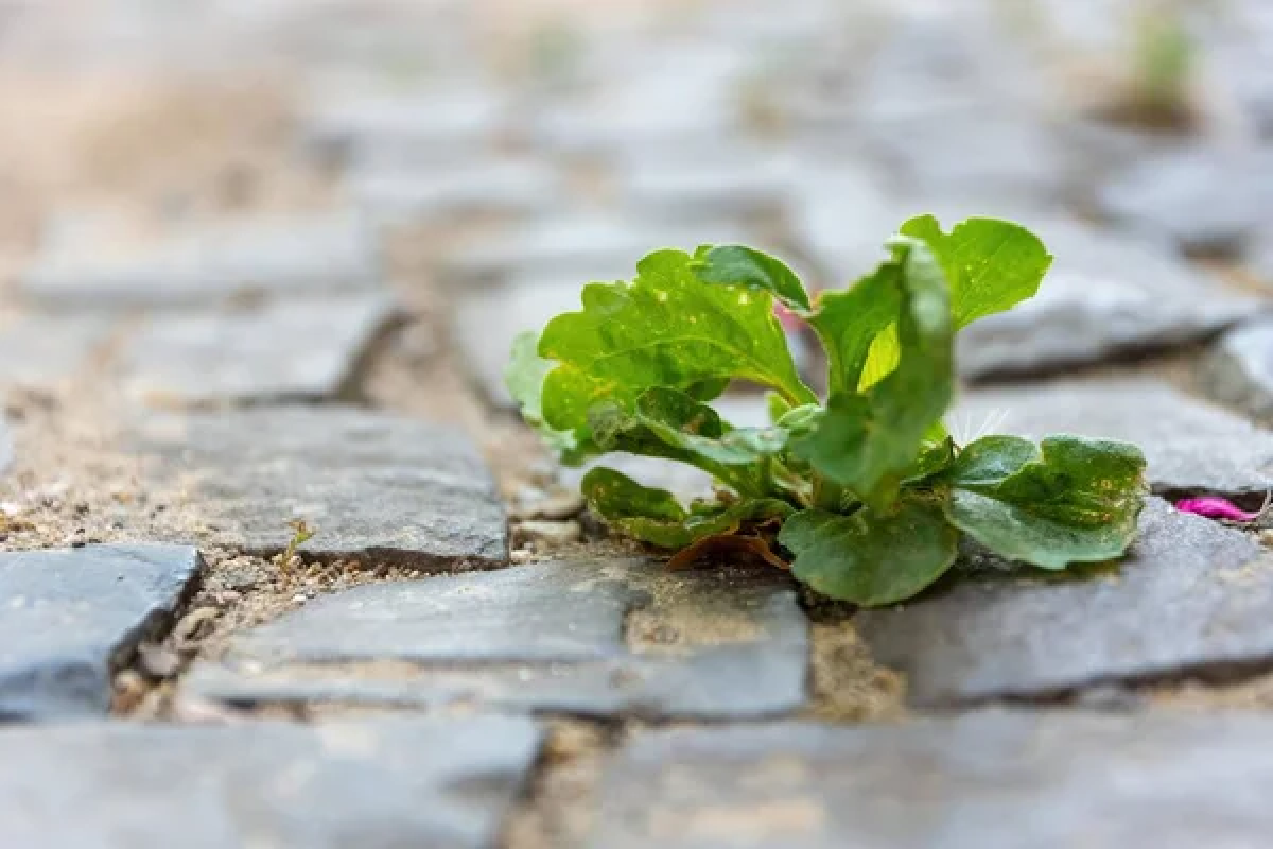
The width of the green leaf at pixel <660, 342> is 2.2 cm.
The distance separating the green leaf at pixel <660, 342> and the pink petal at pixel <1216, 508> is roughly 10.6 cm.
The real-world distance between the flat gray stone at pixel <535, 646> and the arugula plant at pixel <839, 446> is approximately 5.8 cm.
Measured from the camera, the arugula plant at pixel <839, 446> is 33.5 cm away.
